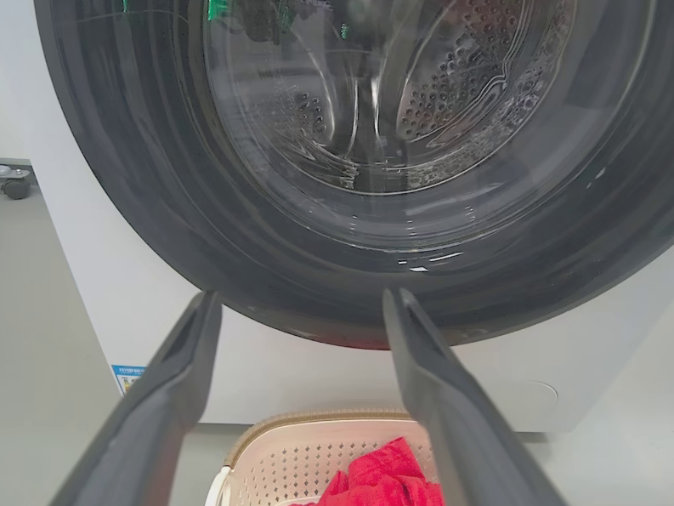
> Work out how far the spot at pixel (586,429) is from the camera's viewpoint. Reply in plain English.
That's 23 in.
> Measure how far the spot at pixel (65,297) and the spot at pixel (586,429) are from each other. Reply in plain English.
roughly 32 in
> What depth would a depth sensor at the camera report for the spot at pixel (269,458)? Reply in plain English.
It's roughly 16 in from the lens.
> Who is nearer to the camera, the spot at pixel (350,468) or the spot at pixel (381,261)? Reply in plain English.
I'd say the spot at pixel (381,261).
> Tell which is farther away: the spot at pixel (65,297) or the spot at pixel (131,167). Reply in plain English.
Probably the spot at pixel (65,297).
